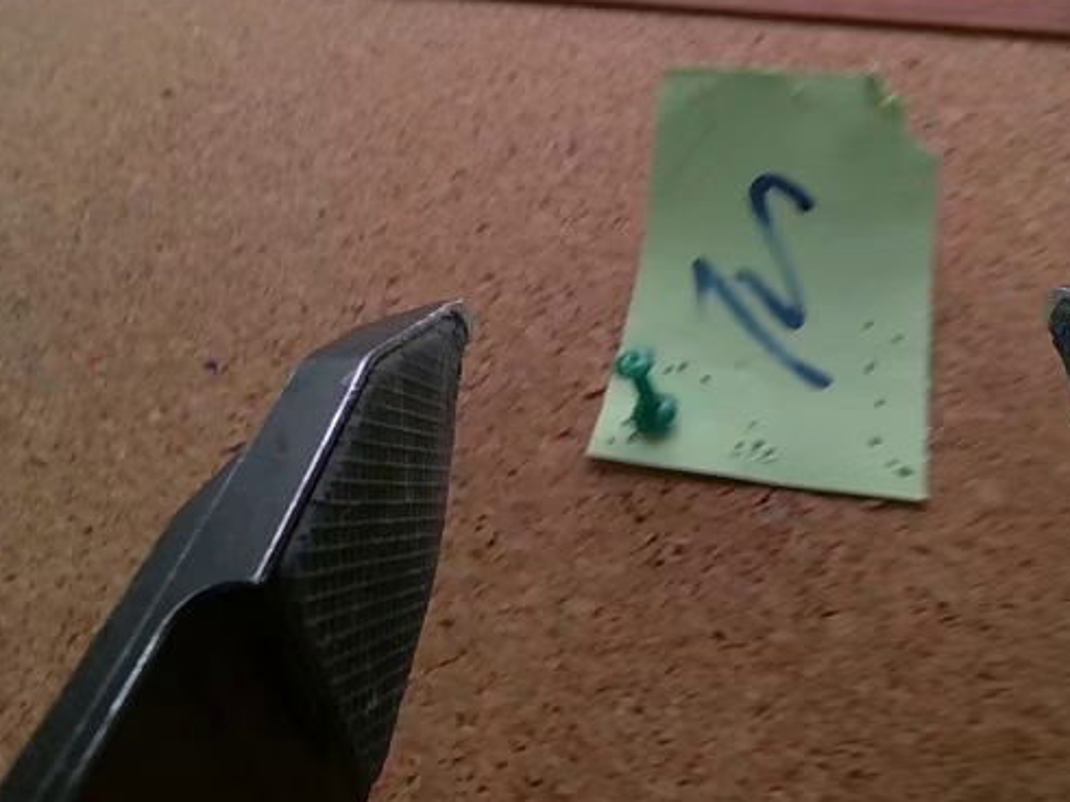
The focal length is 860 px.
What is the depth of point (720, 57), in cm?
20.7
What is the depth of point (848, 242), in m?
0.15
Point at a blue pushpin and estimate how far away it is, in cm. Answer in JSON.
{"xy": [652, 417], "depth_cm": 13.4}
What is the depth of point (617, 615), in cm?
11.5
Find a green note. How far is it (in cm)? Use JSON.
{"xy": [783, 277], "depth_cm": 15.1}
